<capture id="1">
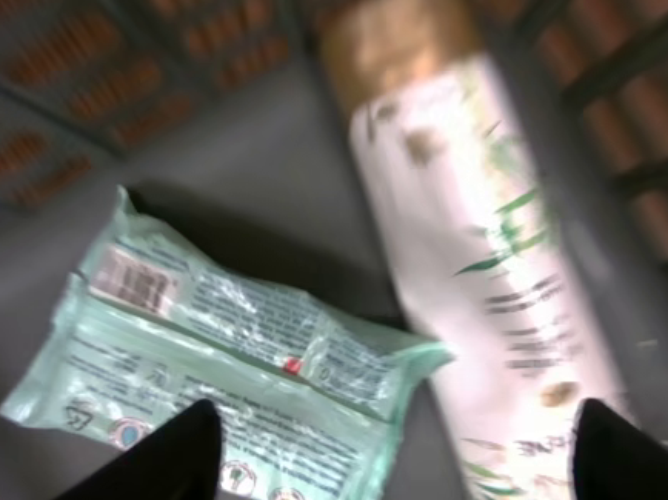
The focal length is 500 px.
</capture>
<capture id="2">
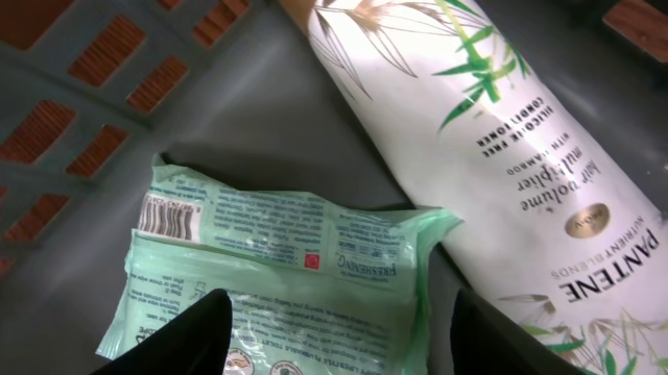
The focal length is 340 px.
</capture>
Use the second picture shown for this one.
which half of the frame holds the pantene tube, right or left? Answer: Right
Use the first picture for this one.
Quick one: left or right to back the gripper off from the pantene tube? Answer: Left
